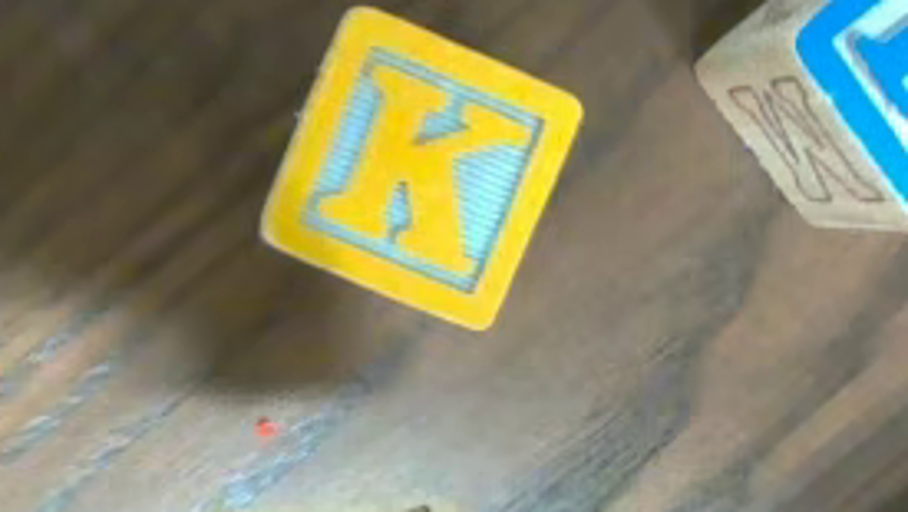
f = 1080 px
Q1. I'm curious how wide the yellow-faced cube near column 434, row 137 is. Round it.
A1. The yellow-faced cube near column 434, row 137 is approximately 3 centimeters in width.

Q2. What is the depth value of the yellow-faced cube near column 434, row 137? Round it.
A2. In camera coordinates, the yellow-faced cube near column 434, row 137 has a depth of 13 centimeters.

